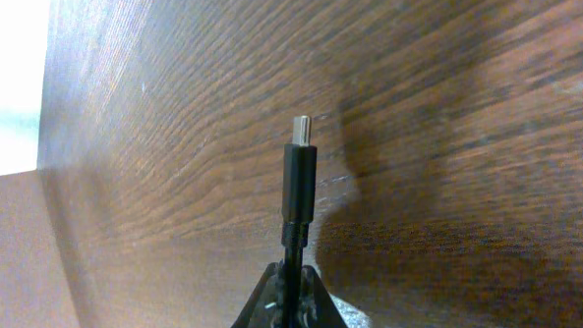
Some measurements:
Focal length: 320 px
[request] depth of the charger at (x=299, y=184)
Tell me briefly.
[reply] Close to 7.7 cm.
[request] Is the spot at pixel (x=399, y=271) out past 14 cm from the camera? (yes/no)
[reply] No
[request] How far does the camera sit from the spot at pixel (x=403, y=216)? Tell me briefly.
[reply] It's roughly 7.5 cm from the lens.
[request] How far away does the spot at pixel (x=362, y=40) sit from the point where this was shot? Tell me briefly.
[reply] About 7.5 cm.
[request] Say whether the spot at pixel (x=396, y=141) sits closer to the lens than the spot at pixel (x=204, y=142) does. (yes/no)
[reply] Yes
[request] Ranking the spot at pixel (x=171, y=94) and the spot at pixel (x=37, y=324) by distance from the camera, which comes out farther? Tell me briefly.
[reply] The spot at pixel (x=37, y=324), it's more distant.
